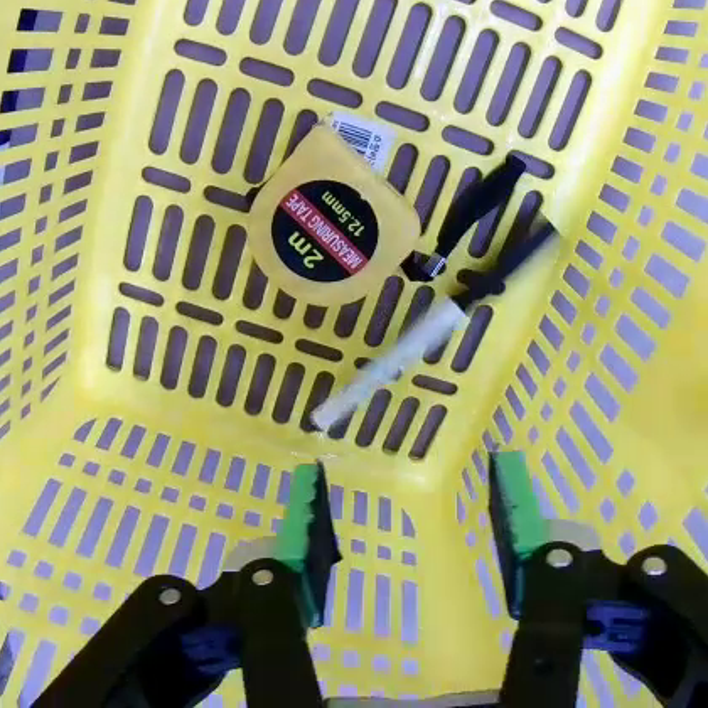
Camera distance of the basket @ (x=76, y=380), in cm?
26.4 cm.

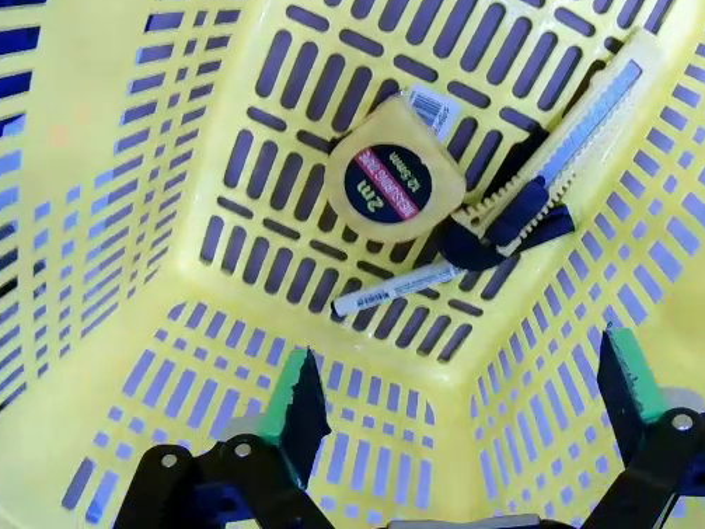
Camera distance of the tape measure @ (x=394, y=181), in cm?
22.6 cm.

